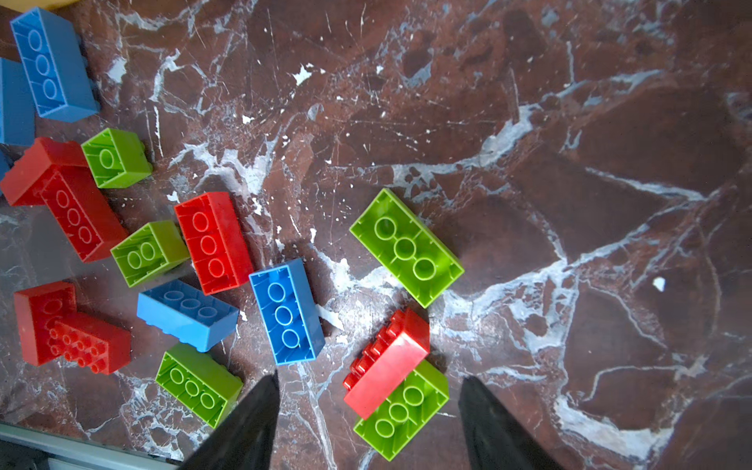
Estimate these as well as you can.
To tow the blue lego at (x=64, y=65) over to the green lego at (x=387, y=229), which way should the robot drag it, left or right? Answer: Right
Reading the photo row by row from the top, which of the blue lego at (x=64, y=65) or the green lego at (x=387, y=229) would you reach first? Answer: The blue lego
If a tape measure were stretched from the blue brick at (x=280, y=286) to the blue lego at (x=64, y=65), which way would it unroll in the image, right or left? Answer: Left
